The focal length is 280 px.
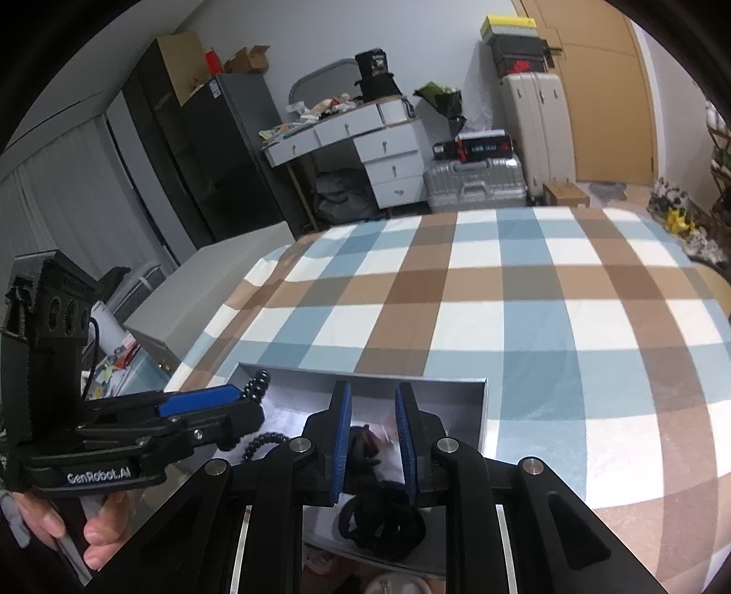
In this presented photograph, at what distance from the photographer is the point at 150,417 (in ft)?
0.441

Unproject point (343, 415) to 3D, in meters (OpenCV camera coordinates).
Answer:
(-0.010, 0.034, 0.094)

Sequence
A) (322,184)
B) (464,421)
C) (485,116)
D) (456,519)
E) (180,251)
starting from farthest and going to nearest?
(180,251) > (322,184) > (485,116) > (464,421) > (456,519)

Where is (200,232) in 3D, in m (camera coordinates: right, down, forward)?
(-1.647, -0.812, 2.229)

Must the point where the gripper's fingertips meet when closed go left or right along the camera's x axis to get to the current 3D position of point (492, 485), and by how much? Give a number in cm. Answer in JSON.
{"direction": "right", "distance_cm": 3.2}

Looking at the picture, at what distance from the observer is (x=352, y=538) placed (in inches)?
4.89

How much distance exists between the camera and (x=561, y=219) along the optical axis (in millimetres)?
329

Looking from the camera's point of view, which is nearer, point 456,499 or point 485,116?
point 456,499

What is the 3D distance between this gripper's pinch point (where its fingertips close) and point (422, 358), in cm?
11.2

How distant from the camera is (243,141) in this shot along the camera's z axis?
1.428 m

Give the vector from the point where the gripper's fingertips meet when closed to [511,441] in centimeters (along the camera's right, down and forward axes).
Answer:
(8.8, 4.3, 2.5)

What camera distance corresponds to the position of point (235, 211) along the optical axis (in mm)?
1888

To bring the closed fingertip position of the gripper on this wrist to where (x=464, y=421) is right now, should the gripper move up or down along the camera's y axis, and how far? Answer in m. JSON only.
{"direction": "down", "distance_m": 0.026}

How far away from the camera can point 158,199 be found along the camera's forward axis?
2.032 m

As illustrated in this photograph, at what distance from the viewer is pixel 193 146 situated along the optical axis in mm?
1537

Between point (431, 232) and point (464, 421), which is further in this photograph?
point (431, 232)

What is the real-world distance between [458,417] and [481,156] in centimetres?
122.2

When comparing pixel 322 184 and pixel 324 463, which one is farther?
pixel 322 184

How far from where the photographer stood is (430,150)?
4.714 feet

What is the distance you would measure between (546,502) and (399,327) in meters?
0.226

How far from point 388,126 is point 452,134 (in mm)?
449

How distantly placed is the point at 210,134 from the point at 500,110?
1.945m

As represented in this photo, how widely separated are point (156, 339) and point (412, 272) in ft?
1.354

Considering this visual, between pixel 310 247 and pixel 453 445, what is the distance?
0.456m

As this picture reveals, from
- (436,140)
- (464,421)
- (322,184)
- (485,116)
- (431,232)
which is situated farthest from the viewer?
(322,184)

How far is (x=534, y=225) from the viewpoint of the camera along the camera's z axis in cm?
33.6

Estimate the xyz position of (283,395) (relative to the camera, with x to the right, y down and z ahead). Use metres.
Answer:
(-0.073, 0.063, 0.213)
